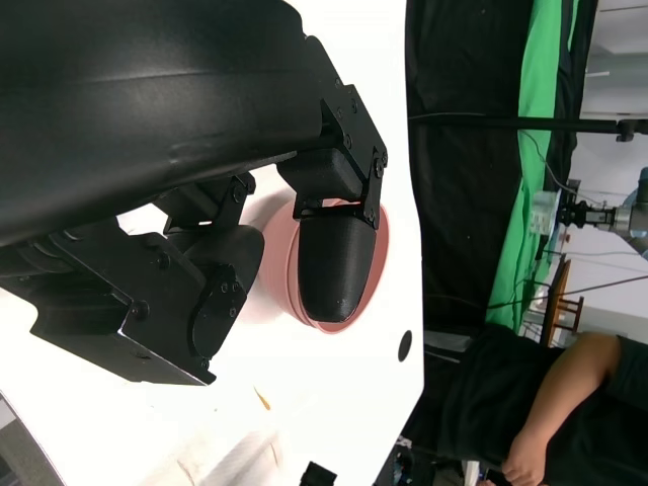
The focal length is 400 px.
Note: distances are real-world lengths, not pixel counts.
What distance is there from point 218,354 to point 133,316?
27.6 centimetres

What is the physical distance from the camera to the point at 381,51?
1.567ft

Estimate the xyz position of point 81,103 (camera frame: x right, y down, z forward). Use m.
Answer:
(-0.034, -0.019, 0.054)

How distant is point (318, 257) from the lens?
5.38 inches

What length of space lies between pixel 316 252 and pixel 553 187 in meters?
1.15

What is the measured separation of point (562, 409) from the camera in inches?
32.74

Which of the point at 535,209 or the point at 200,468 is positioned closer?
the point at 200,468

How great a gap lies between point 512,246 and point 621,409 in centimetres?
39.3

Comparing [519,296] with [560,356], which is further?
[519,296]

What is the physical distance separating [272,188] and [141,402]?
0.646ft

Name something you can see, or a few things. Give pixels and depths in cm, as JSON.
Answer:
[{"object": "person", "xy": [537, 404], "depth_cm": 86.4}]

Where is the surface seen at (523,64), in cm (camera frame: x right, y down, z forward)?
(36.5, -33.6, 74.8)

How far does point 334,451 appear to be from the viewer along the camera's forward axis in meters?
0.57

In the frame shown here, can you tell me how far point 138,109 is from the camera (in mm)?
60

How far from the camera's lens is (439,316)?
114.6 centimetres

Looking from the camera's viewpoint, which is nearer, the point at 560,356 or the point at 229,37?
the point at 229,37

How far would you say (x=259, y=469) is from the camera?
1.376ft

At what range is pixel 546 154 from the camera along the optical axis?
3.160 feet
